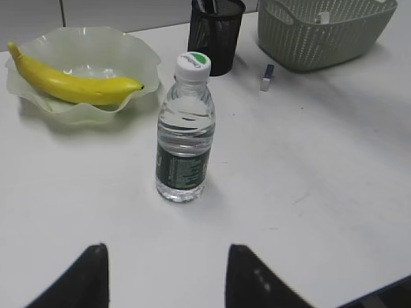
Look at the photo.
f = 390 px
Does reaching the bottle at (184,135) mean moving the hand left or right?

right

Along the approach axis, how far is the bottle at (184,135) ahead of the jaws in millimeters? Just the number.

263

